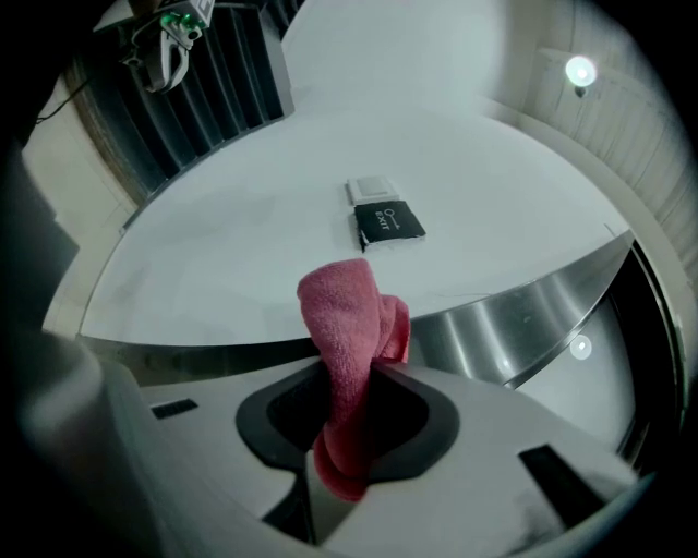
[request] I want to know how far the point at x=197, y=275 is from the camera. Use centimetres. Round it. Answer in JSON.
[reply] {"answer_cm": 22}
[request] I want to know how far the point at x=338, y=360 is from the camera. Use centimetres. Round it. Answer in JSON.
[reply] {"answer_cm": 8}
[request] I want to know how far the point at x=432, y=354 is from the camera. Use centimetres. Round it. Answer in JSON.
[reply] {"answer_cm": 11}
[request] I want to know how far the point at x=495, y=217 is from the camera. Use centimetres. Round it. Answer in JSON.
[reply] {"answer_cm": 24}
[request] I want to know how far the point at x=432, y=268 is from the camera. Use centimetres. Round it. Answer in JSON.
[reply] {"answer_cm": 19}
[request] I want to know how far the point at x=285, y=261 is from the camera. Use centimetres. Round it. Answer in JSON.
[reply] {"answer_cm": 22}
[request] What depth does the camera see the point at x=317, y=371 at, in centimetres? Round it. Answer in JSON.
[reply] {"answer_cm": 8}
